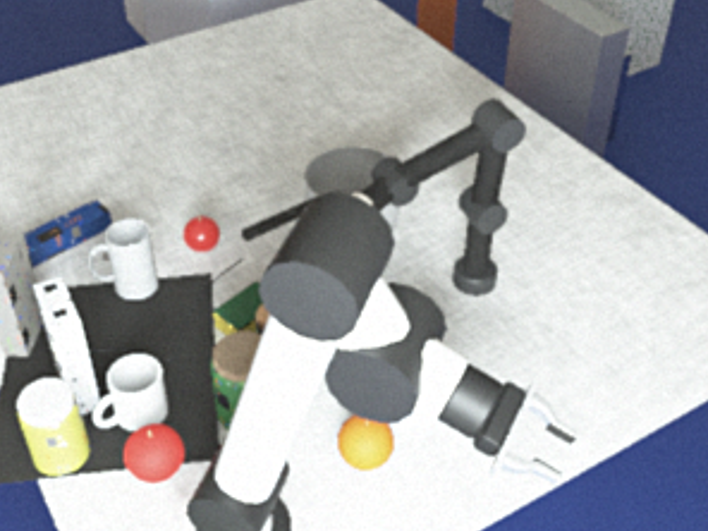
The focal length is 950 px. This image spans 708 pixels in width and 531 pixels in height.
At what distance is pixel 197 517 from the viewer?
1.12m

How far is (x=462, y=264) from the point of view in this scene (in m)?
1.56

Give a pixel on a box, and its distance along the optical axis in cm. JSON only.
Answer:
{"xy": [10, 295], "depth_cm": 136.2}

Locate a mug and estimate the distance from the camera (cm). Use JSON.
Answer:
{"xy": [135, 405], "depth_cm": 130.4}

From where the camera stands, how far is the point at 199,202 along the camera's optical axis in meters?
1.73

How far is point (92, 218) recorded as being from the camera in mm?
1632

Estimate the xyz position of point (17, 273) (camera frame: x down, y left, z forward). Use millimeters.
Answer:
(12, 495, 1383)

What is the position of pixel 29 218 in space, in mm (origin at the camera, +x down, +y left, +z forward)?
(-84, 585, 1692)

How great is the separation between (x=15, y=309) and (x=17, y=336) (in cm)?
5.1

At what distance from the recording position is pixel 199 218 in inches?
62.72

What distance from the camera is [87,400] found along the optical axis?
135.0 cm

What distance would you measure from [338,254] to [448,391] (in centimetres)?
18.0

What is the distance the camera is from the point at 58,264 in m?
1.60

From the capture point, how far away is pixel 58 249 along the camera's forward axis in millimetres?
1613

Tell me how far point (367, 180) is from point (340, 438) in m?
0.61
